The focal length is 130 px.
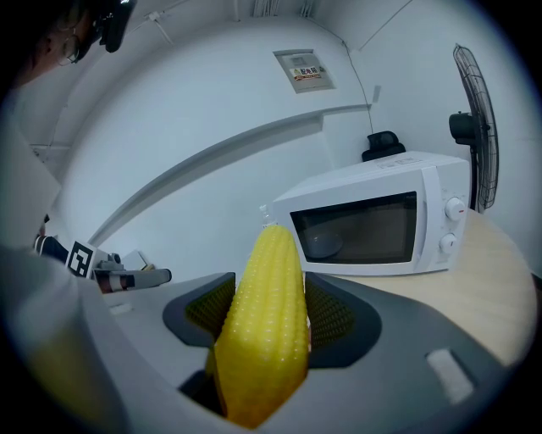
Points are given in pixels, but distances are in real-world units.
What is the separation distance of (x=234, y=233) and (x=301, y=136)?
115.3 centimetres

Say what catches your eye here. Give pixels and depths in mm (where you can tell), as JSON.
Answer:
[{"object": "corn cob", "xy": [264, 321]}, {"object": "microwave", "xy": [381, 223], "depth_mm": 208}]

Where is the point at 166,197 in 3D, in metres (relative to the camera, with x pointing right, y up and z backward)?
(-1.055, 0.149, -1.075)

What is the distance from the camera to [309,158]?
115.1 cm

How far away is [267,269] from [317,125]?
4.698 ft

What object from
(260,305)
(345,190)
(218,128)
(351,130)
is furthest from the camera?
(351,130)

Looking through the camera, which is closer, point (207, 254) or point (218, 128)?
point (218, 128)

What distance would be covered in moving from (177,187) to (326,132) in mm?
1540

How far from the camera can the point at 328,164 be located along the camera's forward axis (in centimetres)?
118.2

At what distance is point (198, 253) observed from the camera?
122.5cm

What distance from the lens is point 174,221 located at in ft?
3.712

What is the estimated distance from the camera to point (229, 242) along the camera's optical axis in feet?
4.050

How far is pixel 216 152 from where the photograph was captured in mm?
1047

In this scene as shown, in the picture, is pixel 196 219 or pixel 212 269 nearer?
pixel 196 219

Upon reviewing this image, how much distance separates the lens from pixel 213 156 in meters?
1.057

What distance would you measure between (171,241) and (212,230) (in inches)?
20.73

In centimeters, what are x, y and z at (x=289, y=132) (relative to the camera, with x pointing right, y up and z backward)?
(17.0, 75.3, -108.4)

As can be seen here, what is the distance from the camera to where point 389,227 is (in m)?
0.201
